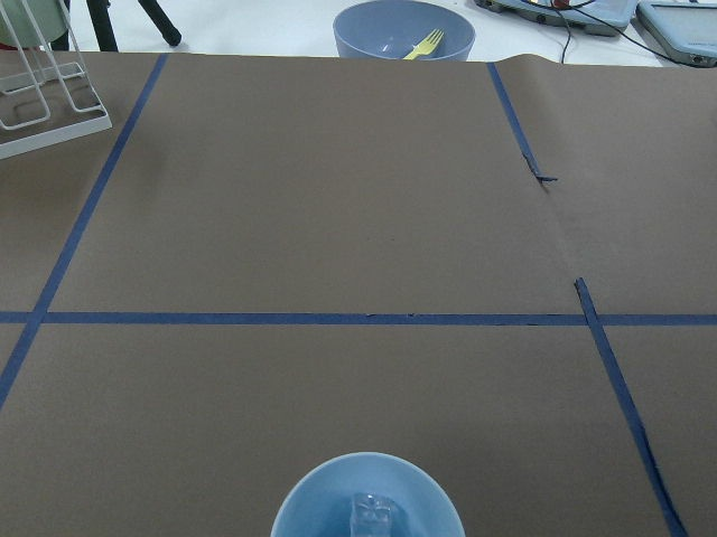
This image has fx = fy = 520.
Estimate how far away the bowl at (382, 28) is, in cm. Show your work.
Actual span ≈ 19.5 cm
Edges: (334, 27), (474, 31)
Span in pixels = √((474 − 334)² + (31 − 27)²) = 140 px
Depth = focal length × actual span ÷ span in pixels = 520 × 19.5 ÷ 140 = 72.4 cm
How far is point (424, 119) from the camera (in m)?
0.557
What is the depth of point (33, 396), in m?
0.329
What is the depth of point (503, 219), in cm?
45.6
